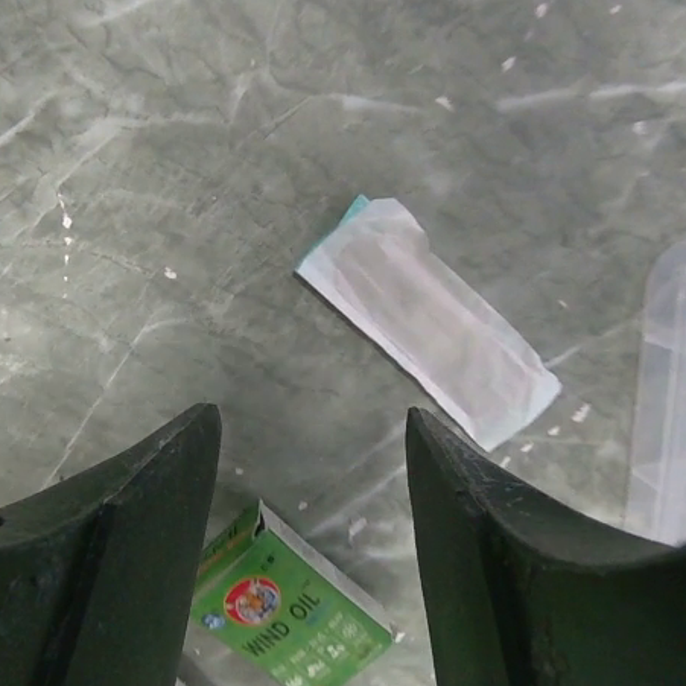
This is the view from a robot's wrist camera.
fingertip-to-box seen at (269, 597) lateral offset (meters; positive means left): +0.018
fingertips to the small white sachet seen at (374, 269) along approach axis (meters): 0.035
gripper lateral delta to the small white sachet seen at (374, 269) (meters; positive means left): -0.009
